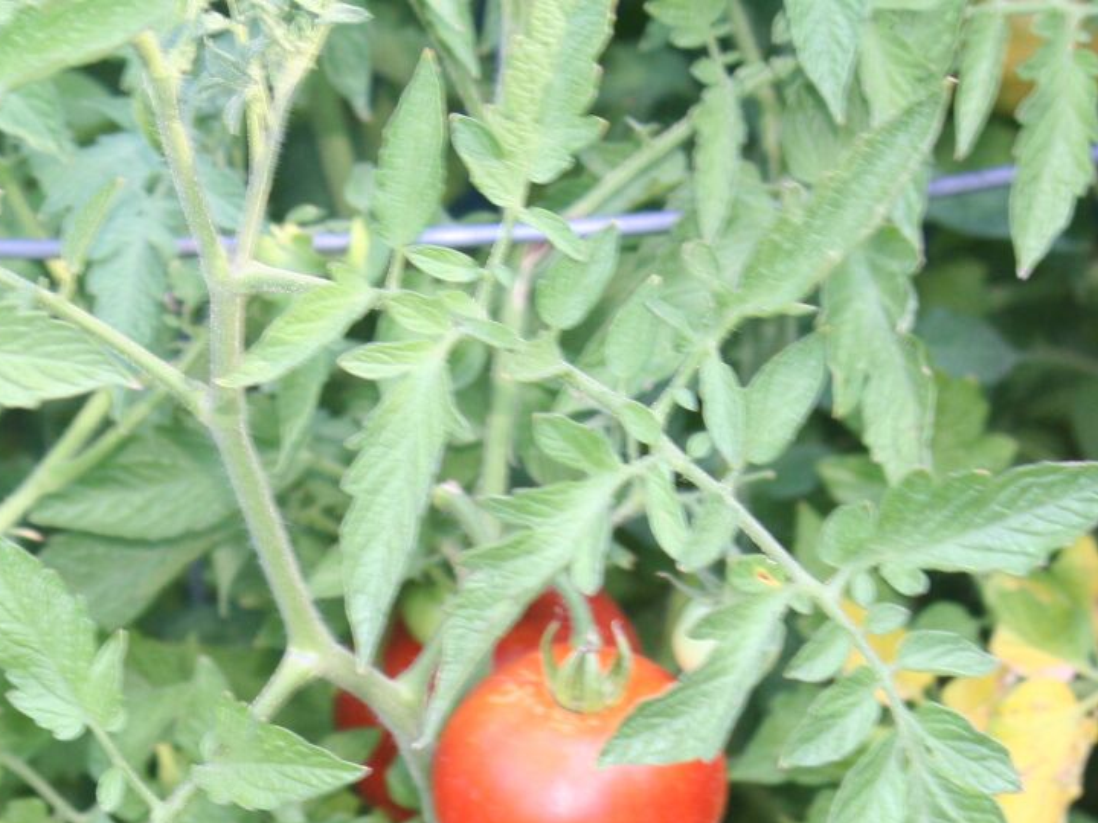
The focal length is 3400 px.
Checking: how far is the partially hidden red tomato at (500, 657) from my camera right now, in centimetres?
79.4

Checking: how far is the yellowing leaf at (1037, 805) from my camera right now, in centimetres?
79.9

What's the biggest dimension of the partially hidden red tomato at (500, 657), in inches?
2.9

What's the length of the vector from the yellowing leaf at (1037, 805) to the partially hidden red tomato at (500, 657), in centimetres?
13.2

